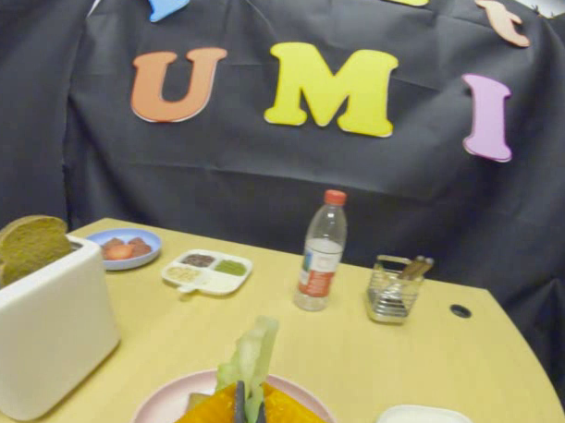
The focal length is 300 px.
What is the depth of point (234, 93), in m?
0.735
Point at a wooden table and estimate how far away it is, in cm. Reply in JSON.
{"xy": [180, 341], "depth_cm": 39.4}
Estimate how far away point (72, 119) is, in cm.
78.1
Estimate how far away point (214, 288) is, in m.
0.518
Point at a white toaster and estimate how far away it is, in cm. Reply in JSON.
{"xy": [25, 332], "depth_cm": 19.6}
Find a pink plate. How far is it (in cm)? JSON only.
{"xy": [162, 405], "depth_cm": 26.1}
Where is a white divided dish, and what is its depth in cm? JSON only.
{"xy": [208, 271], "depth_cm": 56.7}
